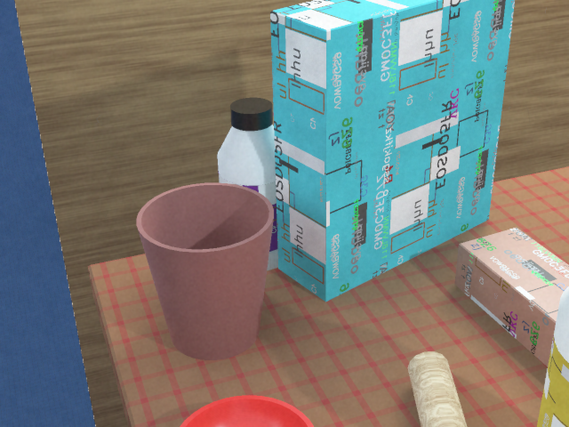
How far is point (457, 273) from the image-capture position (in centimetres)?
58.5

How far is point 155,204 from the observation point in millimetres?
524

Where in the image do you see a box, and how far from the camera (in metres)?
[382, 131], 0.544 metres

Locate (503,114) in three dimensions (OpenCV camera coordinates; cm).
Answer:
(29.8, -13.5, 110.7)

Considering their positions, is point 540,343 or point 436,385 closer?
point 436,385

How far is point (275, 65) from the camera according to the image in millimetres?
531

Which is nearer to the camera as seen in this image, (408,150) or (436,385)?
(436,385)

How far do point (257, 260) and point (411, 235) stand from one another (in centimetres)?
16.1

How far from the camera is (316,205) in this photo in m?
0.546

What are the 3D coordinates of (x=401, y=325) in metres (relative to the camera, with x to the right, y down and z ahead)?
(0.080, 0.076, 0.554)

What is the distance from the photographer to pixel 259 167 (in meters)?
0.571

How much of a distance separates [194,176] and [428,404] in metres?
0.587

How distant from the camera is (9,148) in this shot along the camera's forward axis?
8.279 feet

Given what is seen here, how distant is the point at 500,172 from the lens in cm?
115.4

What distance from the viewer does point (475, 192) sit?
0.642m

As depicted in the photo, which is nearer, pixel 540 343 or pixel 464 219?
pixel 540 343

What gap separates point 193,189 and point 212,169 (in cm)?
45.6

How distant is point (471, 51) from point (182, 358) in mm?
289
